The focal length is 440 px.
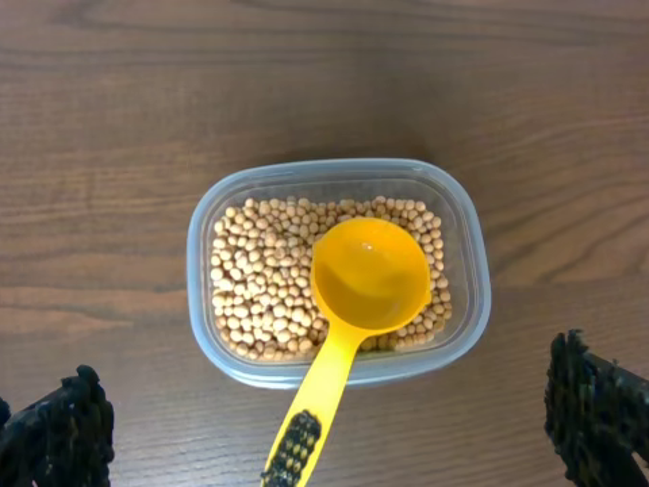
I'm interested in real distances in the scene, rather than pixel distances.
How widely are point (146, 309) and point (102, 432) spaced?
21.1cm

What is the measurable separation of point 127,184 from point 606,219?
1.186ft

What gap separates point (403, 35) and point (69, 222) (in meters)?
0.30

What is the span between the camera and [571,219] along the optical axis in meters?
0.34

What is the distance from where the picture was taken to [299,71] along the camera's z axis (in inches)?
13.61

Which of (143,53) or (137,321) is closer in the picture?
(137,321)

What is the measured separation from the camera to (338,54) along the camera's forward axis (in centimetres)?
35.2

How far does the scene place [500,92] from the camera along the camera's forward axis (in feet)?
1.18

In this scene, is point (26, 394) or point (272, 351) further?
point (26, 394)

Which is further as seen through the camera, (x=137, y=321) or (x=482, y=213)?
(x=482, y=213)

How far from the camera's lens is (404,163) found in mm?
254

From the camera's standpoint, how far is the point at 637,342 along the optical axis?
0.32m

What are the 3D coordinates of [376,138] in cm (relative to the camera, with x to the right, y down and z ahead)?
(4.0, -8.1, 33.9)

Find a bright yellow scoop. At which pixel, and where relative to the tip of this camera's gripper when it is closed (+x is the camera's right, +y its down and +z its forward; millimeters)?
[371, 276], offset (29, -16, 154)

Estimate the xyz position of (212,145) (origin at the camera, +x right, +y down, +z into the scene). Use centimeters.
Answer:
(-8.3, -7.3, 32.4)

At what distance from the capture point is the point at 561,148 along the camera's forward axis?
35.4cm

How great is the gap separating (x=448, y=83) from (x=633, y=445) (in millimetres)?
337

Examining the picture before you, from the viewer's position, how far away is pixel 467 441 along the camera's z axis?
0.29 m
